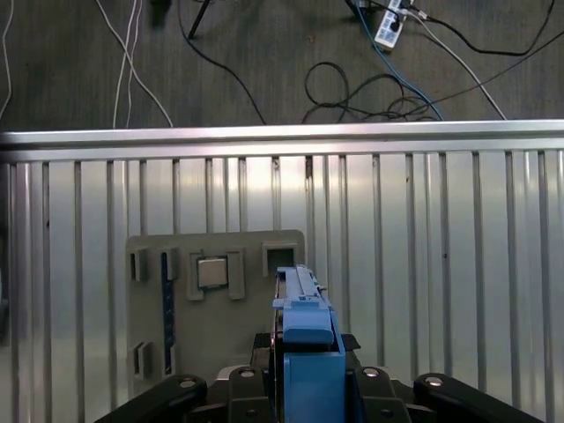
Give me the depth of the small square chip near <211, 274>. In cm, please.
39.9
Estimate how far from the lens the spot at <293, 184> is. In cm, please.
42.0
Please tell me whether the spot at <525, 94> or the spot at <523, 380> is farther from the camera.
spot at <525, 94>
